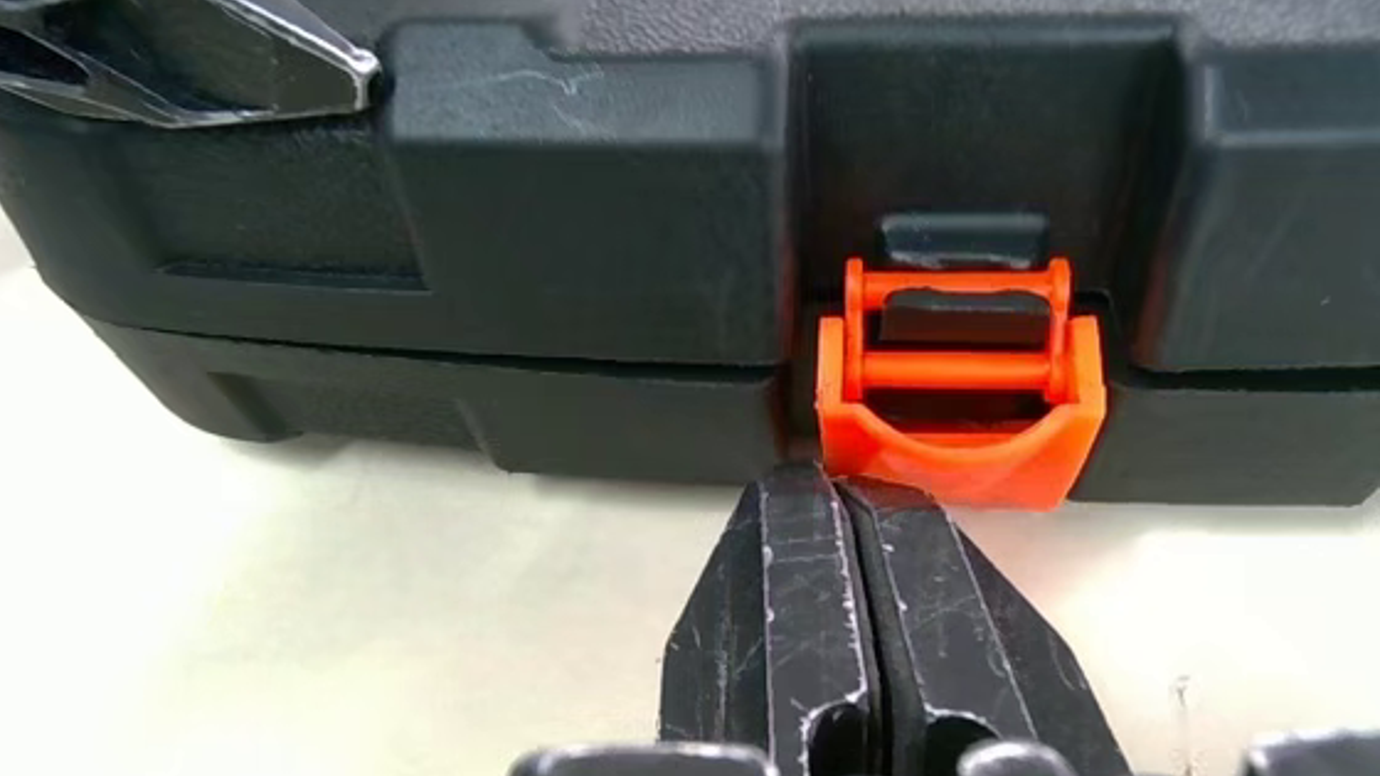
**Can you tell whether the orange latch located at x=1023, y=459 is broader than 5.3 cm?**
no

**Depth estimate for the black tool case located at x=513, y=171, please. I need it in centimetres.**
9.1

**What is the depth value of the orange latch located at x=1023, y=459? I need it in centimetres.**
9.9

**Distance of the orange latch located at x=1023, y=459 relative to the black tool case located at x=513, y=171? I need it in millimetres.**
57

